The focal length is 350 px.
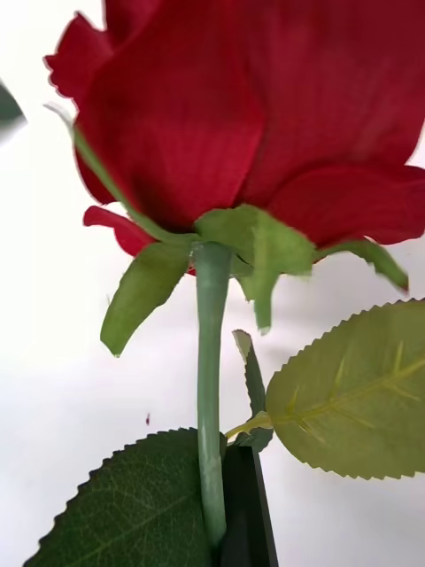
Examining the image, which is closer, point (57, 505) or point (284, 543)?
point (284, 543)

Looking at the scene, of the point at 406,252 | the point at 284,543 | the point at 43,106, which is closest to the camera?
the point at 406,252

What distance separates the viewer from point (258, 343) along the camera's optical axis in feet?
0.557

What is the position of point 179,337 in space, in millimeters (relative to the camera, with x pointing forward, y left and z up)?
(185, 15, -28)

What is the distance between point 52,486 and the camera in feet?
0.731

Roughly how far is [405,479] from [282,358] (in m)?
0.074

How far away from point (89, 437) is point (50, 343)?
62 mm

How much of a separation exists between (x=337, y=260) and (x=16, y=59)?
0.225 meters

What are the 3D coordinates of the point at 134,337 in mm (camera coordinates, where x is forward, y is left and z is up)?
(194, 41, -30)

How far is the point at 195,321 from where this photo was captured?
18.1 centimetres

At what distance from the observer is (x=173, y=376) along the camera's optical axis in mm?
187

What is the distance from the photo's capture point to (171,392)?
0.618 feet

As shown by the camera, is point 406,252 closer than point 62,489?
Yes

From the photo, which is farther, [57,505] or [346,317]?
[57,505]

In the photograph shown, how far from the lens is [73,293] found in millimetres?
208

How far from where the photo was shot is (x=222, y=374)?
177mm

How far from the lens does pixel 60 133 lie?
0.669ft

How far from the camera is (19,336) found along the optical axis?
22.5 centimetres

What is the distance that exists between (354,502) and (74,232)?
0.202 m

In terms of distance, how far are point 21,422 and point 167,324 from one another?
0.131 m

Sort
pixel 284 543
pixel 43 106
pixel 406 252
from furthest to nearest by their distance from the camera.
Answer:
1. pixel 43 106
2. pixel 284 543
3. pixel 406 252

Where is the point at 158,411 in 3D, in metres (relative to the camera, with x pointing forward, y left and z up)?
(0.192, 0.028, -0.070)

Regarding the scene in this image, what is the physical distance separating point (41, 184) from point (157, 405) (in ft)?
0.488
